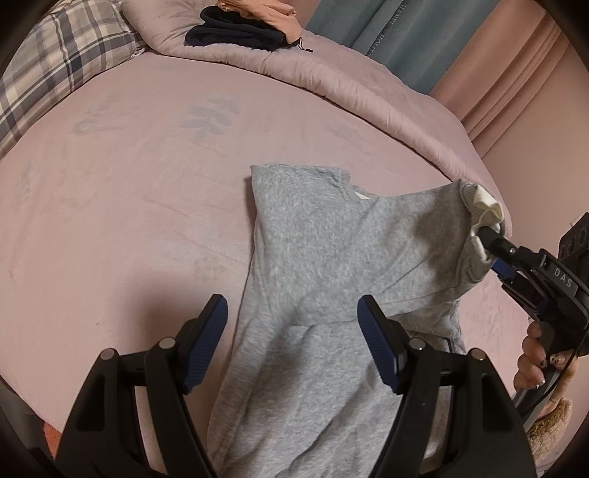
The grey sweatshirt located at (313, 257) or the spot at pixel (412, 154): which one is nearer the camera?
the grey sweatshirt located at (313, 257)
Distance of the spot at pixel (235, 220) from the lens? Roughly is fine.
roughly 25 centimetres
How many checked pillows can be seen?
There is one checked pillow.
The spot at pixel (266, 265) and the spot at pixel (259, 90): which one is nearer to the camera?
the spot at pixel (266, 265)
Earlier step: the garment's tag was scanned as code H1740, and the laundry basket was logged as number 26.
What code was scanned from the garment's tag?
H1740
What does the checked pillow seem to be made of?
Woven fabric
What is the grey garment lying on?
It is lying on a bed with a pale pink cover.
